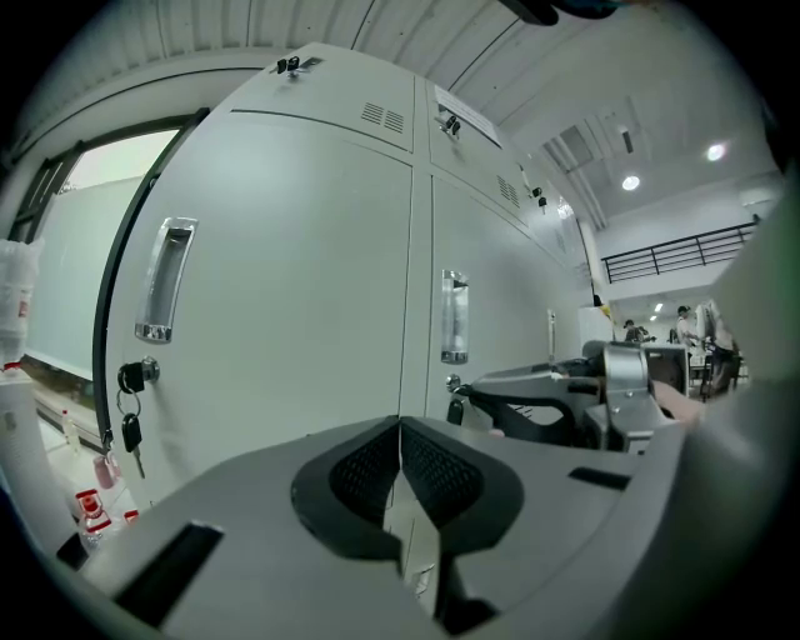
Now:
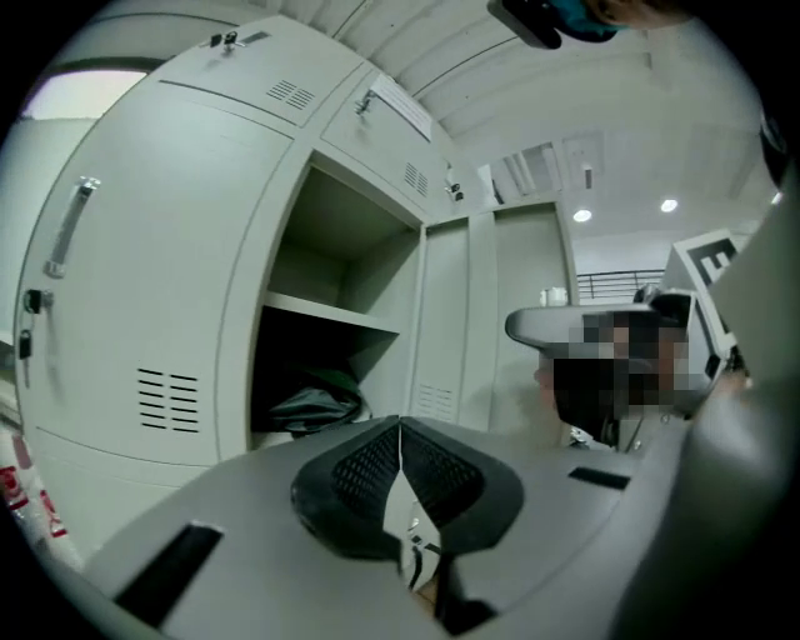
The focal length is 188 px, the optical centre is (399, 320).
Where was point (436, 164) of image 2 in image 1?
[514, 170]
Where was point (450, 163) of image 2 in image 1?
[521, 165]
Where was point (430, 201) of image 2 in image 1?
[523, 211]
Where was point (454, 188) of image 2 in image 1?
[535, 192]
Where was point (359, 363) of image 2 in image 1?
hidden
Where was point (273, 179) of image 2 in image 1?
[412, 210]
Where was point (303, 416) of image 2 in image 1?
hidden
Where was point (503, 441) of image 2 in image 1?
on the gripper
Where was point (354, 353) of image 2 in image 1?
hidden
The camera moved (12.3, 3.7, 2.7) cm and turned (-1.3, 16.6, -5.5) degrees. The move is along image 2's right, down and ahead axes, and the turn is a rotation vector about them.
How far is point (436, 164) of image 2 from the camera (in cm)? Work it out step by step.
Match in image 1: (514, 170)
Lens distortion: too large to triangulate
Depth ≈ 42.1 cm
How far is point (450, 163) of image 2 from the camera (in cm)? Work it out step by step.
Match in image 1: (521, 165)
Lens distortion: too large to triangulate
Depth ≈ 47.8 cm
